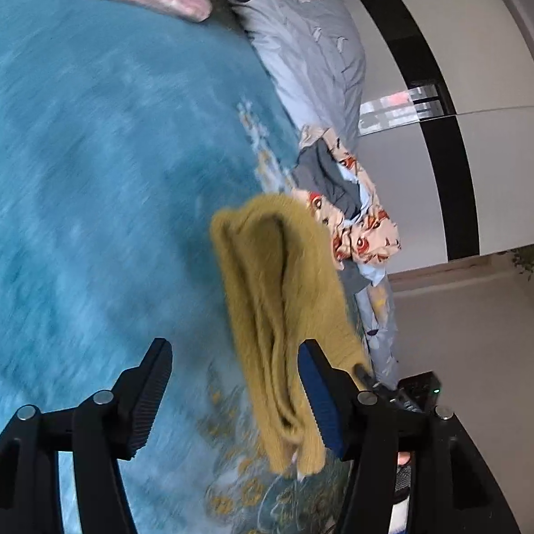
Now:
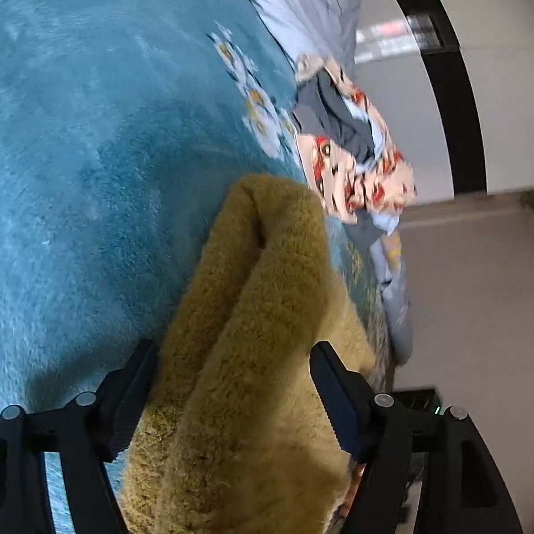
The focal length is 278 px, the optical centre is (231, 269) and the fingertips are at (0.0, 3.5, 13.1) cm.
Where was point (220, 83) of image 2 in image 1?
[241, 142]
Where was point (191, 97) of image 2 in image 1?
[221, 149]
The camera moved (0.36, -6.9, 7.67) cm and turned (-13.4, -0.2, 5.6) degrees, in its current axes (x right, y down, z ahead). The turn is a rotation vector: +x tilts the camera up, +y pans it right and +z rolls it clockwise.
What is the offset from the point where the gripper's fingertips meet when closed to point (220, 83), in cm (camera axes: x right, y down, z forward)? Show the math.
Same point in image 1: (241, 142)
Lens distortion: too large to triangulate
Depth by eye ≈ 21.4 cm
Right of the camera ≈ -1.0 cm
Down from the camera ≈ -17.2 cm
From the fingertips = (right, down, depth) - fingertips = (-1.0, -17.2, 21.4) - (0.0, 3.5, 13.1) = (-1.0, -20.7, 8.3) cm
Between the fingers? no
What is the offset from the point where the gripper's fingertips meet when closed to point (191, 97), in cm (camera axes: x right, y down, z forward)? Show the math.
Same point in image 1: (221, 149)
Lens distortion: too large to triangulate
Depth by eye ≈ 17.5 cm
Right of the camera ≈ -3.0 cm
Down from the camera ≈ -12.7 cm
From the fingertips = (right, down, depth) - fingertips = (-3.0, -12.7, 17.5) - (0.0, 3.5, 13.1) = (-3.0, -16.2, 4.4) cm
Between the fingers? no
